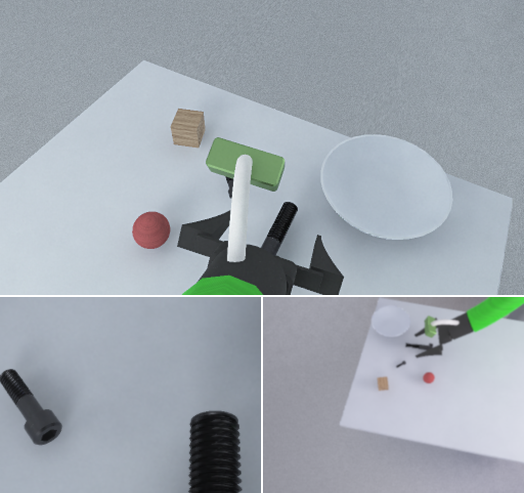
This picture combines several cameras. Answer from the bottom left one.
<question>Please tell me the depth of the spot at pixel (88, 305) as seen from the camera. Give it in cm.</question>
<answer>20.1</answer>
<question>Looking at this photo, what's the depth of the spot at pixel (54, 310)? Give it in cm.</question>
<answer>19.9</answer>
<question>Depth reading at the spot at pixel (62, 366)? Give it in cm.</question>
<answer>18.0</answer>
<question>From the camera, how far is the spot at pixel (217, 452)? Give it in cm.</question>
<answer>12.7</answer>
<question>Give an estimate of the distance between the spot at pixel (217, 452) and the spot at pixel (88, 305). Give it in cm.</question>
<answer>11.9</answer>
